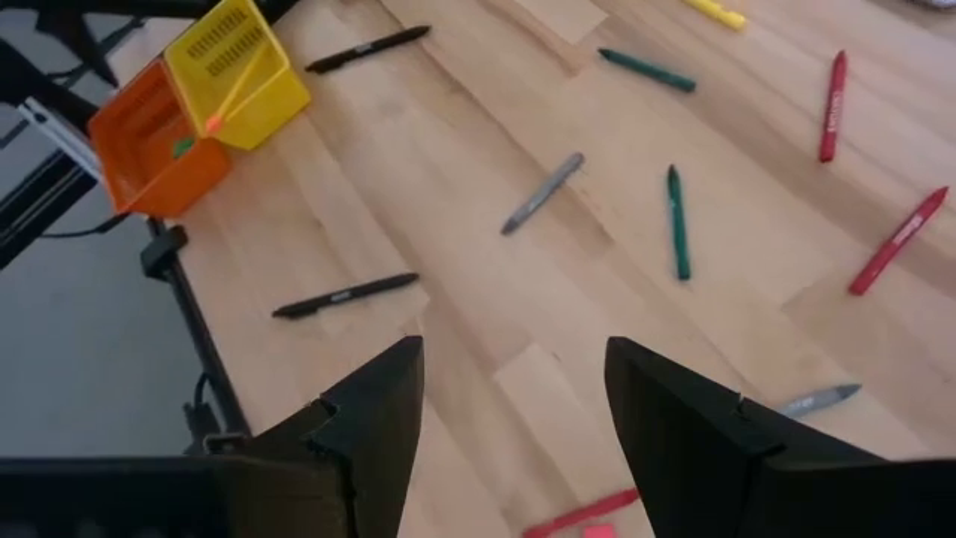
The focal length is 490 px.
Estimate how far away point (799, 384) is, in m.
0.298
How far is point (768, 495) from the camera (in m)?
0.057
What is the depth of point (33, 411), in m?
1.682
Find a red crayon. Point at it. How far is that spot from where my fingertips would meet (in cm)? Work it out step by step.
Where the fingertips would meet: pixel (520, 355), depth ≈ 10.9 cm
Red crayon: pixel (931, 203), depth ≈ 30.0 cm
Forward = object depth - fingertip depth = 30.0 - 10.9 = 19.1 cm
Right of the fingertips ≈ 27.7 cm
Down from the fingertips ≈ -6.2 cm
Total distance = √(forward² + right² + down²) = √(19.1² + 27.7² + (-6.2)²) = 34.2 cm
